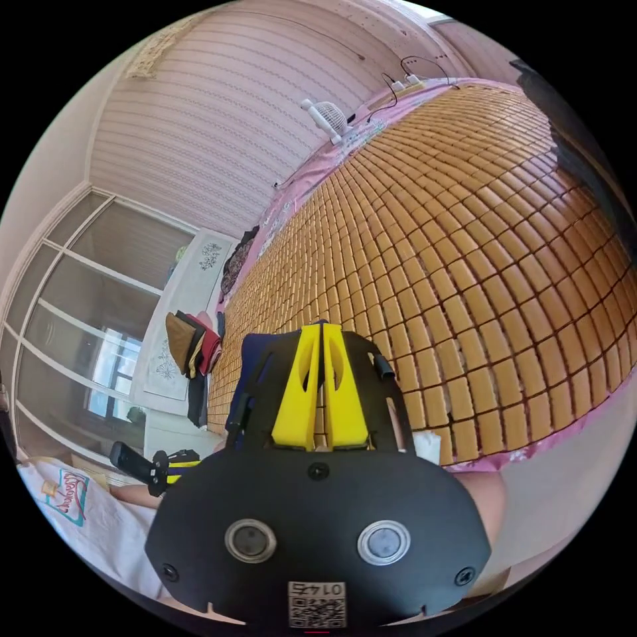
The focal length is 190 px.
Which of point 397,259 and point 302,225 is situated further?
point 302,225

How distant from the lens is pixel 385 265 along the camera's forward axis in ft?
0.94

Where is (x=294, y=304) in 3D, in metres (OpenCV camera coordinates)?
(-0.063, -0.051, 0.486)

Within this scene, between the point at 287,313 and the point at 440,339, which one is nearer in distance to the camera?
the point at 440,339

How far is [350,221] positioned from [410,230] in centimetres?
19.8

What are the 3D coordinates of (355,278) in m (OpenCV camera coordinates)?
(0.068, -0.083, 0.330)

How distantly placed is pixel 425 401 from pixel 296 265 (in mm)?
521

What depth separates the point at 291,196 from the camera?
41.64 inches

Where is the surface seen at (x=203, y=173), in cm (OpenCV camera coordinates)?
(-126.0, -163.9, 139.5)

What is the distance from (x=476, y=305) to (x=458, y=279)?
0.04 metres

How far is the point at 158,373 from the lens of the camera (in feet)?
3.82

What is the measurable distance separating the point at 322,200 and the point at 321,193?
0.273 feet

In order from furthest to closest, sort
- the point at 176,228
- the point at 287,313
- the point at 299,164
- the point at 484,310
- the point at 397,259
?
1. the point at 176,228
2. the point at 299,164
3. the point at 287,313
4. the point at 397,259
5. the point at 484,310

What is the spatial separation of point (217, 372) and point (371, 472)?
1092 millimetres

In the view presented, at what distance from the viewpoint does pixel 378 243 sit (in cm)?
31.1

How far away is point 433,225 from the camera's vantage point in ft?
0.75

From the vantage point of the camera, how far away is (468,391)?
14.6cm

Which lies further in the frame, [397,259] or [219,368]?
[219,368]

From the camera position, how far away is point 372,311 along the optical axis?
278 mm

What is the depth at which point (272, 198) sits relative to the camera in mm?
1743

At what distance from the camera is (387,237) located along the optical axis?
29.8 centimetres

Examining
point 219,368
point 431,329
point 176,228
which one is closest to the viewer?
point 431,329

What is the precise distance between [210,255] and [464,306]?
2.37m
